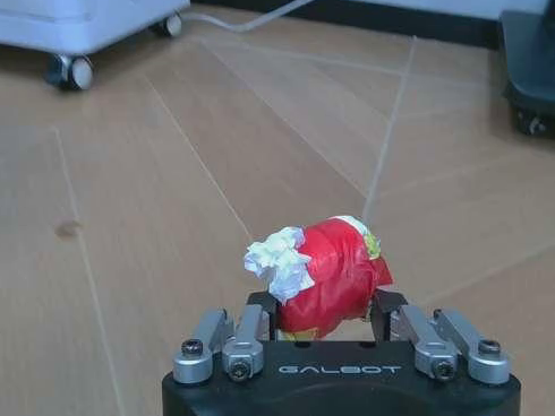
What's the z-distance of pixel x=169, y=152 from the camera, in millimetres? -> 540 mm
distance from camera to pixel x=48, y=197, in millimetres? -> 463 mm
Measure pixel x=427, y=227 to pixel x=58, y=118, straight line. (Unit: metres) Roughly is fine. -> 0.49 m
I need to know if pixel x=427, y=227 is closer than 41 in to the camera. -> Yes
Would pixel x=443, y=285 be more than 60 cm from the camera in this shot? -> No
